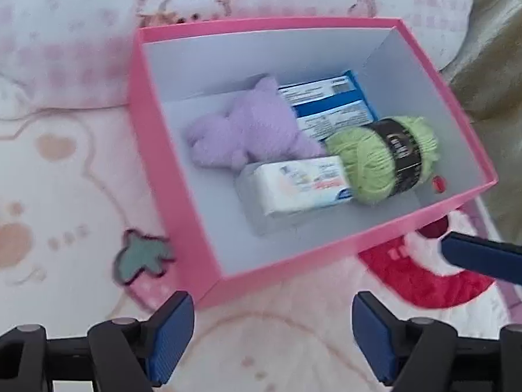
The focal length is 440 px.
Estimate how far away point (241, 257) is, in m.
0.379
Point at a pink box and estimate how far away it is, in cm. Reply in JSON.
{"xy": [188, 69], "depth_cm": 38.2}
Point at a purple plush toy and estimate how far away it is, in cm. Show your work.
Position in the image: (256, 130)
Edges: (213, 167), (294, 115)
Apparent span = sqrt((294 - 213)^2 + (167 - 115)^2) = 96 px
Real span: about 8.8 cm
Distance = focal length * real span / apparent span = 440 * 8.8 / 96 = 40.3 cm
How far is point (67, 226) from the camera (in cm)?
33.7
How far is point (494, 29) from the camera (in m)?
0.702
